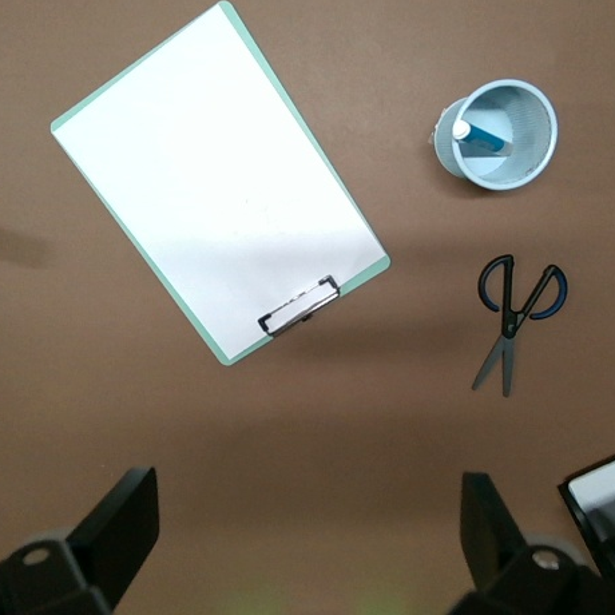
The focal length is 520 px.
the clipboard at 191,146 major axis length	0.309 meters
